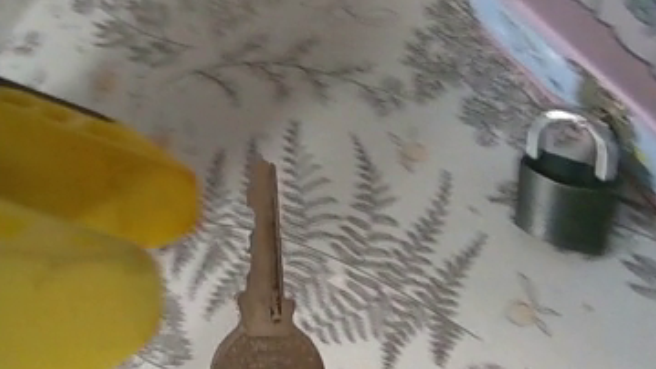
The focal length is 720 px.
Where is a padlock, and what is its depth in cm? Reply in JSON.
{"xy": [565, 207], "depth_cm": 22.3}
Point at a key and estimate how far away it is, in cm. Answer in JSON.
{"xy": [267, 346], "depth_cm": 9.9}
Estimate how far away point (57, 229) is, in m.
0.114
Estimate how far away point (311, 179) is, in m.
0.297
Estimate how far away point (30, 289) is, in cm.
10.2
